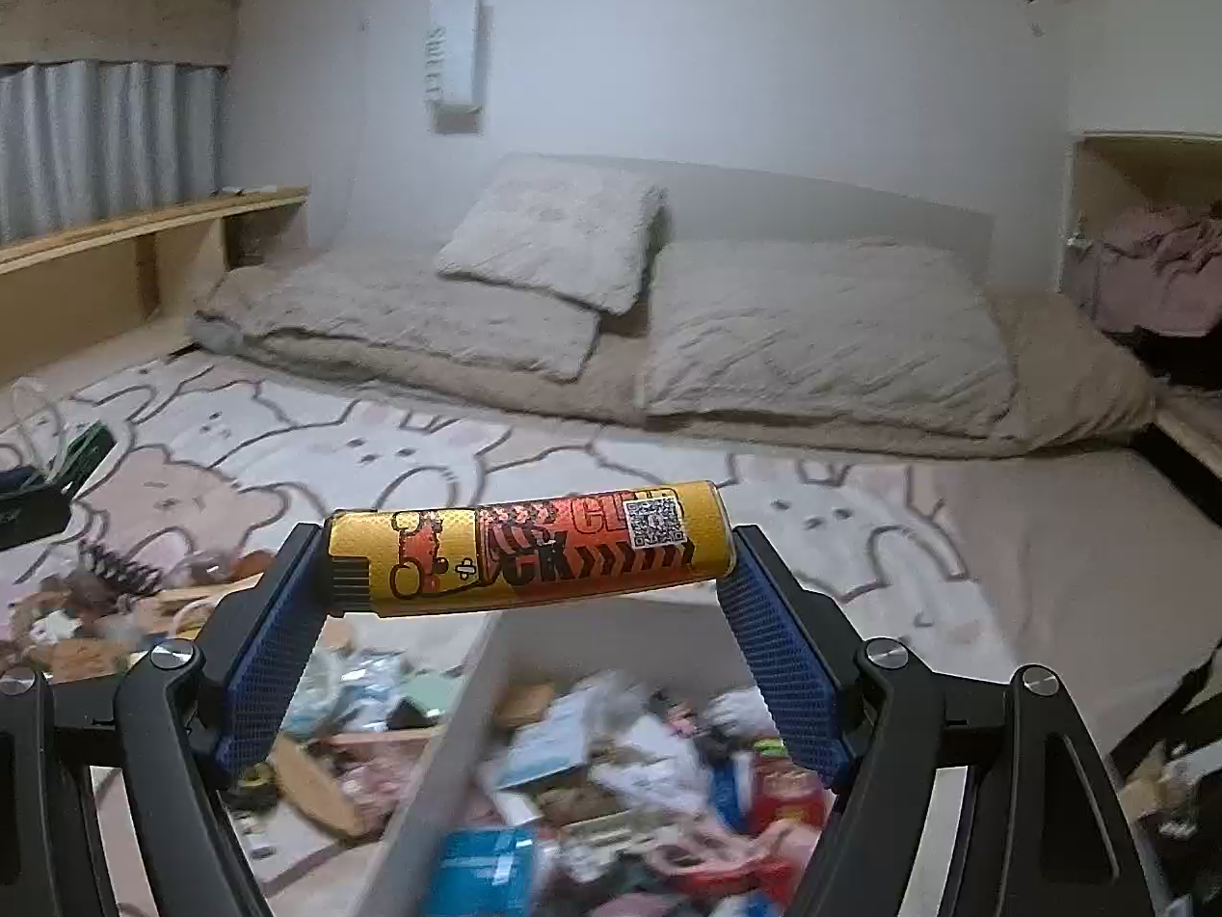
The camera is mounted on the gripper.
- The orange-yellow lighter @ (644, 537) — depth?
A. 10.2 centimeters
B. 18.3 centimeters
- A
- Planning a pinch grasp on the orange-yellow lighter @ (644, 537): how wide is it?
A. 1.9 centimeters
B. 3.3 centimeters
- A
